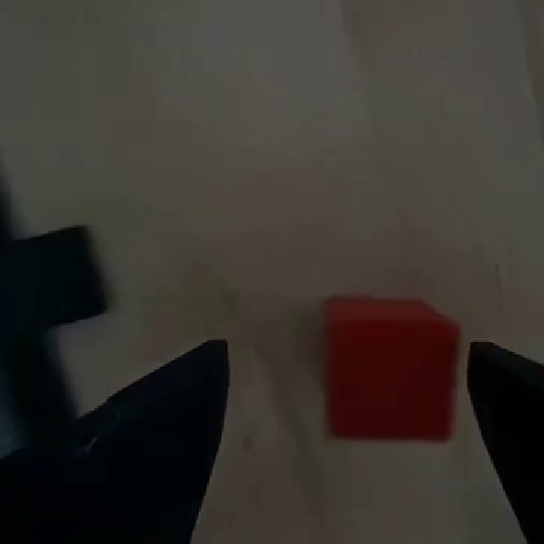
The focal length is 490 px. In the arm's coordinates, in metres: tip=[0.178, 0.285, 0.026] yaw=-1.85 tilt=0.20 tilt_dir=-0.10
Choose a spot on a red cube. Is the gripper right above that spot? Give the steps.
Red cube: pixel (387, 367)
Going straight down, the gripper lands at: (349, 341)
Gap right in the picture ≈ 0.009 m
Gap up in the picture ≈ -0.006 m
Picture right, in the arm's axes = (cos(yaw), sin(yaw)) = (cos(-1.85), sin(-1.85)) = (-0.276, -0.961)
Picture up, in the arm's axes = (-sin(yaw), cos(yaw)) = (0.961, -0.276)
Move = gap right * picture right + gap up * picture up = 0.009 * (-0.276, -0.961) + (-0.006) * (0.961, -0.276) = (-0.008, -0.007) m
Target = tip + move = (0.178, 0.285) + (-0.008, -0.007) = (0.170, 0.278) m
Distance to move = sqrt((-0.008)^2 + (-0.007)^2) = 0.011 m
Lined up (within 0.02 m)? 0.011 < 0.02, so yes
